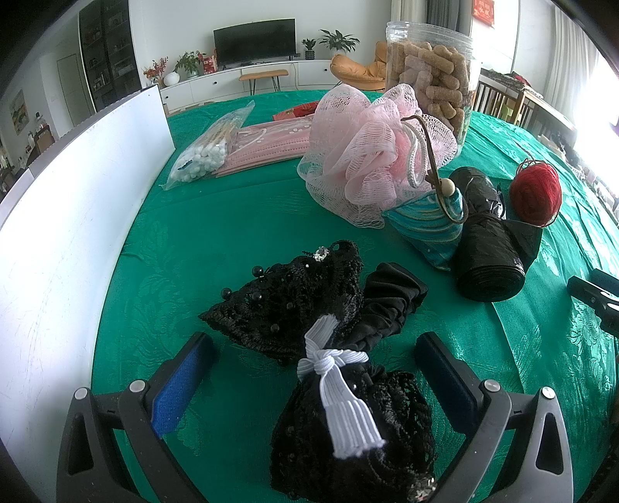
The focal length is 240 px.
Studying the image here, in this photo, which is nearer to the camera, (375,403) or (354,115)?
(375,403)

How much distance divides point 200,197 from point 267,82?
249.6 cm

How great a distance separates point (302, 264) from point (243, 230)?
0.073 m

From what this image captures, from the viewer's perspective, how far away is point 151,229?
0.526 ft

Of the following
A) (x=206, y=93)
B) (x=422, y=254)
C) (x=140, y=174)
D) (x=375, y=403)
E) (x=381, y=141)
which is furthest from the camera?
(x=206, y=93)

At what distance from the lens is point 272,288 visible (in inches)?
3.86

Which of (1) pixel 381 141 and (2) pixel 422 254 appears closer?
(1) pixel 381 141

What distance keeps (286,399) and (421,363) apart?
0.209ft

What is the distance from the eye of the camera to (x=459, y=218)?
0.110 m

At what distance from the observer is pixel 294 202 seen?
0.172m

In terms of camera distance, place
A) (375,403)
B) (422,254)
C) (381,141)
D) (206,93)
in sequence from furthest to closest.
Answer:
(206,93) > (422,254) > (381,141) > (375,403)

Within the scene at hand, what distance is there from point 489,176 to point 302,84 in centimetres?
245.3

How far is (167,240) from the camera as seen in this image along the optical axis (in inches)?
6.00

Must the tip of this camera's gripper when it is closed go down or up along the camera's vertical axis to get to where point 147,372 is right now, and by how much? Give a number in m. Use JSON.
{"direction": "down", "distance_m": 0.022}

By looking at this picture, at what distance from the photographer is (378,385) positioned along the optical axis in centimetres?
7.3

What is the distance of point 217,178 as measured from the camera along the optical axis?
197 millimetres

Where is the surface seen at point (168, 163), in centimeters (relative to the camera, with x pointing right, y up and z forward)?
(-17.3, 12.4, 22.8)

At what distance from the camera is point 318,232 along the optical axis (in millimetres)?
153

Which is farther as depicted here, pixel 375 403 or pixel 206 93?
pixel 206 93

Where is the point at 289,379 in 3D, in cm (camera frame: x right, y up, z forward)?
(-1.0, -5.1, 10.0)

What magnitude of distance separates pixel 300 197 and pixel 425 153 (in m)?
0.100

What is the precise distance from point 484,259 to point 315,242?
100mm

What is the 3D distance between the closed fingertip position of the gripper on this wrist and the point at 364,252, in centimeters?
5.5

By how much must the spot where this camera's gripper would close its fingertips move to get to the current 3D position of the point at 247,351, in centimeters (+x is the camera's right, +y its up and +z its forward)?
(-3.1, -0.6, -2.3)

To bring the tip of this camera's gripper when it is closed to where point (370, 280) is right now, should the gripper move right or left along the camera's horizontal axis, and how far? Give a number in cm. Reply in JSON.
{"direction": "right", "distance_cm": 2.8}

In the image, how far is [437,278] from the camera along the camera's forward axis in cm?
13.1

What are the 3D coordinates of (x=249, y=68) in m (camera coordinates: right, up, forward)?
(-0.633, 1.992, 1.715)
